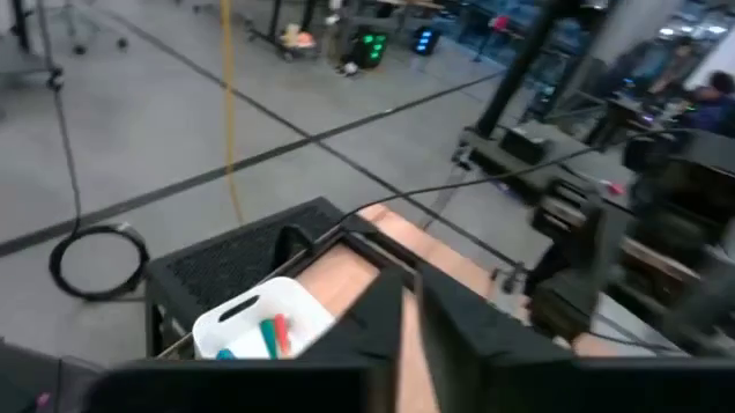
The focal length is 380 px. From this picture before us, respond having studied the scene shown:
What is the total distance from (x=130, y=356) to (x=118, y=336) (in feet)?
0.293

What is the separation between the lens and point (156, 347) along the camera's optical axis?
971 millimetres

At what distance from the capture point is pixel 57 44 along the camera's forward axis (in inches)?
107.19

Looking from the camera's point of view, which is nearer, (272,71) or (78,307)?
(78,307)

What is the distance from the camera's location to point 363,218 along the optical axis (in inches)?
28.78

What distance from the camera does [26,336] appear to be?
1147 millimetres

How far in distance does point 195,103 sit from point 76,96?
686 mm

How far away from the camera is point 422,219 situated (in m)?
2.477

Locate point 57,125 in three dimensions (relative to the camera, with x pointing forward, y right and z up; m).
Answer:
(2.006, -1.664, 0.434)

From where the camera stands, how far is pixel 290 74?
377.4cm

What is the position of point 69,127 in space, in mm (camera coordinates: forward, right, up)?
(2034, -1619, 427)

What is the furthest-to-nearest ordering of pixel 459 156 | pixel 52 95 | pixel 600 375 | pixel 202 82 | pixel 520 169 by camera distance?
1. pixel 202 82
2. pixel 52 95
3. pixel 459 156
4. pixel 520 169
5. pixel 600 375

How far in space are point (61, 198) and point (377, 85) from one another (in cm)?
337.3

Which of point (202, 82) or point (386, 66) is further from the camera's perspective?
point (386, 66)

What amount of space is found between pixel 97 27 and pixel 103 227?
2.781 metres

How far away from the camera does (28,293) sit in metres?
1.250

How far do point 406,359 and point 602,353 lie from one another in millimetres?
386

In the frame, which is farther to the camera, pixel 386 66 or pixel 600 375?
pixel 386 66

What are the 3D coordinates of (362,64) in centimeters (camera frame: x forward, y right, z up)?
(450.9, -6.2, 170.6)

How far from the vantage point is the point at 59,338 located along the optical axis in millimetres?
1168

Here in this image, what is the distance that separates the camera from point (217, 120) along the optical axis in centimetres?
261.0

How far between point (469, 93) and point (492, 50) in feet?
2.192

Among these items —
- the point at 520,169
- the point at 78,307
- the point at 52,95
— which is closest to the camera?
the point at 520,169
